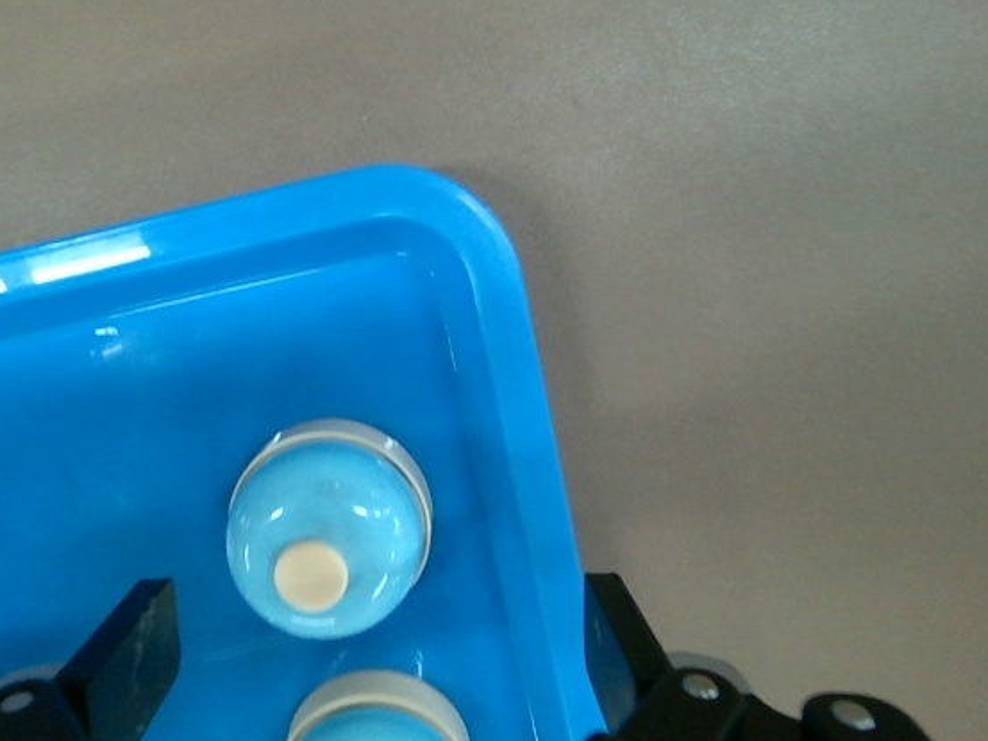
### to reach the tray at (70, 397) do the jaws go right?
no

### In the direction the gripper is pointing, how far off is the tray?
0.064 m

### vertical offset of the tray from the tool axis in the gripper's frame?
up: 0.033 m

